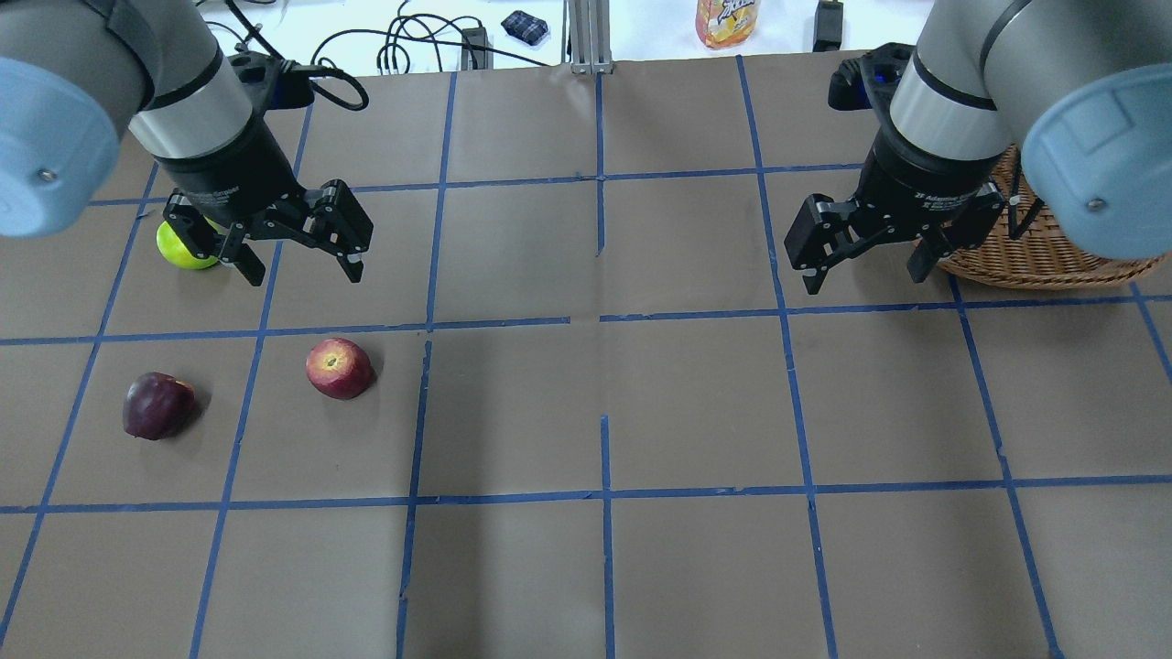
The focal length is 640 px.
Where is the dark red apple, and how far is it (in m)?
(156, 405), 0.798 m
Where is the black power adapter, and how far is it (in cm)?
(827, 22), 115.8 cm
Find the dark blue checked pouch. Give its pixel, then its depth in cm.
(528, 28), 120.8 cm
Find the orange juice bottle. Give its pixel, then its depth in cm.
(718, 22), 114.0 cm
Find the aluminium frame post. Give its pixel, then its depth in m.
(588, 20), 0.975 m
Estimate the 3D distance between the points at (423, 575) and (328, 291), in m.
0.427
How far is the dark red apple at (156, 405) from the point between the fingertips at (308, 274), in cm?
37.9
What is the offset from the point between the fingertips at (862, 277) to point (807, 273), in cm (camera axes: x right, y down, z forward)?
-5.6, -0.2, -2.6
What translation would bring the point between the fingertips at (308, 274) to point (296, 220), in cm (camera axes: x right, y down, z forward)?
2.5, -3.6, -7.8
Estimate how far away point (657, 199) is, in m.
0.956
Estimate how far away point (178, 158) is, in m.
0.420
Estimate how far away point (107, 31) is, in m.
0.310
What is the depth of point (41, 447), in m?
0.850
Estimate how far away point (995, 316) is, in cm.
85.9
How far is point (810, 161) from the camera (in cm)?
97.9
